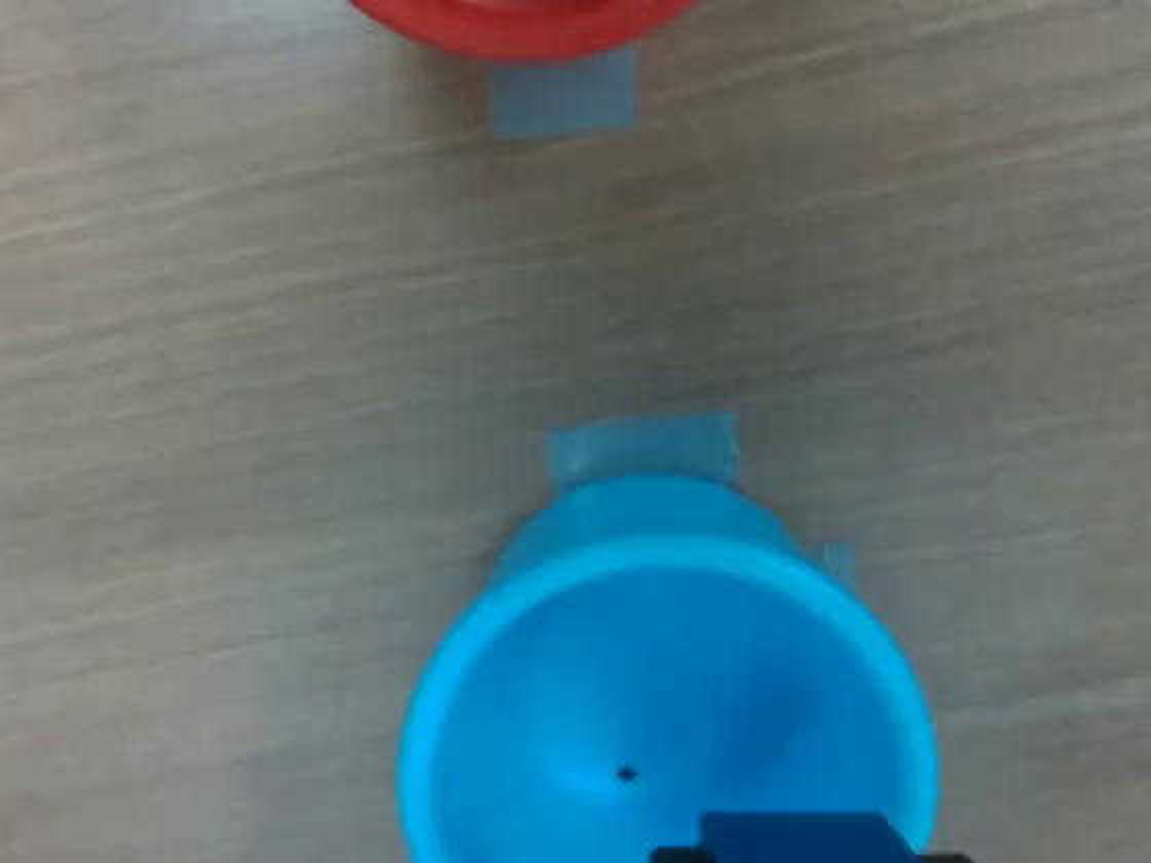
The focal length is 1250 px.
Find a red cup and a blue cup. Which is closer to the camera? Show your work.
Red cup: at (543, 35), depth ~ 20.0 cm
Blue cup: at (652, 668), depth ~ 30.2 cm
Comparison: 20.0 < 30.2
Closer: red cup
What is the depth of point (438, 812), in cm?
23.9
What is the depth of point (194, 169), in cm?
28.1
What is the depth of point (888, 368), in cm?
28.7
